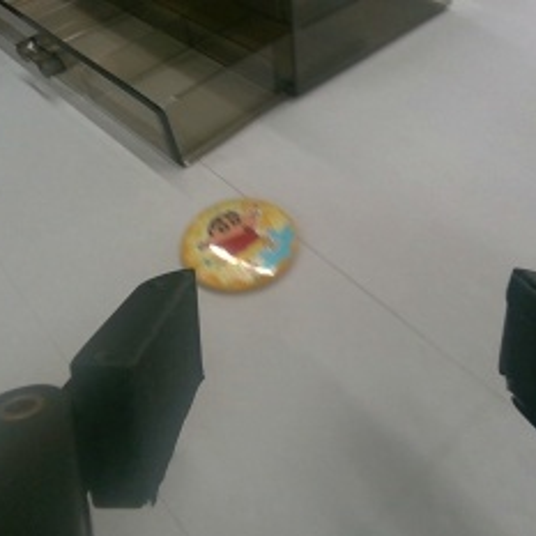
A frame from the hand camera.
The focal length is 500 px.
grip width for the round cartoon badge: 0.04 meters
depth reading for the round cartoon badge: 0.19 meters
